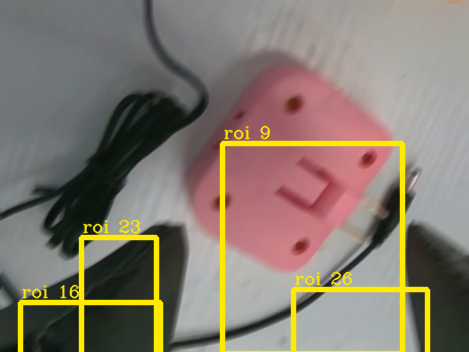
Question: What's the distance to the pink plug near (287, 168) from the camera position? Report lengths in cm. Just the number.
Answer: 18.1

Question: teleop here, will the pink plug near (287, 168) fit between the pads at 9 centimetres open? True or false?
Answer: true

